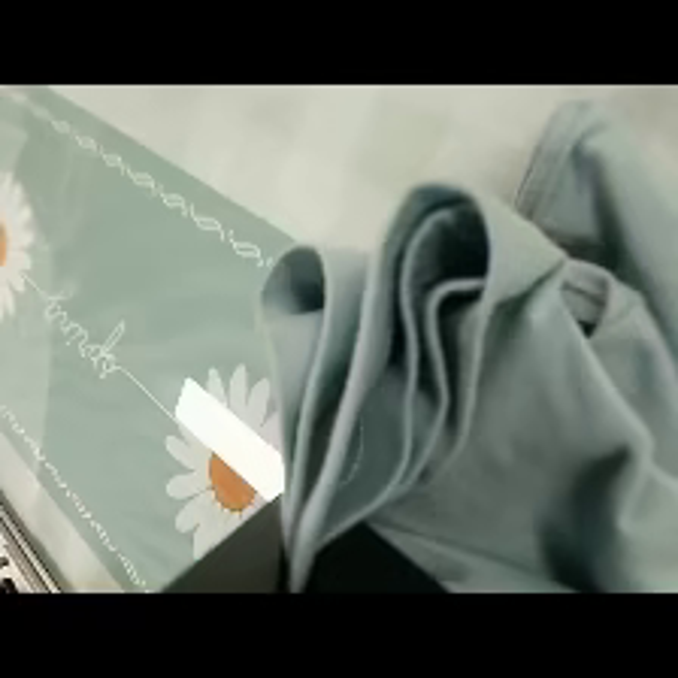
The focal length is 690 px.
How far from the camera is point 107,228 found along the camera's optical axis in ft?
1.579

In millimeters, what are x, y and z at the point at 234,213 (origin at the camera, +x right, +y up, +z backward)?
(-33, 91, -385)

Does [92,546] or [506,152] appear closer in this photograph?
[506,152]

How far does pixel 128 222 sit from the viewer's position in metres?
0.461

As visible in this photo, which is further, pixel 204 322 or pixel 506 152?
pixel 204 322

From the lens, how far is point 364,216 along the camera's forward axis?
1.056 ft

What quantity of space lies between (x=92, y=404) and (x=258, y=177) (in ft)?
0.748

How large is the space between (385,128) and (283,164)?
66 millimetres

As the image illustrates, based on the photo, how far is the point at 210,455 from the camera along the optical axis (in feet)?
1.370

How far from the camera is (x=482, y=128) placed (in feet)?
0.910

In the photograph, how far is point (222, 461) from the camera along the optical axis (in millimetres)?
410

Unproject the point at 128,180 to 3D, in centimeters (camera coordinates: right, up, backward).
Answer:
(-10.9, 13.0, -45.7)

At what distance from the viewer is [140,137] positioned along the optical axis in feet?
1.455

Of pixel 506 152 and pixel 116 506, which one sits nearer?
pixel 506 152

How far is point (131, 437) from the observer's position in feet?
1.562

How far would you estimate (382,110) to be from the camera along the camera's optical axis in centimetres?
31.1

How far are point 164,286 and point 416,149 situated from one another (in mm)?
196

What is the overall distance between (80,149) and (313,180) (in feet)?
0.763

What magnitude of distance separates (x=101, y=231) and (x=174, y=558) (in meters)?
0.231

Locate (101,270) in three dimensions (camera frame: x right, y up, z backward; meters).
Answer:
(-0.136, 0.075, -0.489)

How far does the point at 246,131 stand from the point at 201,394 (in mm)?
153
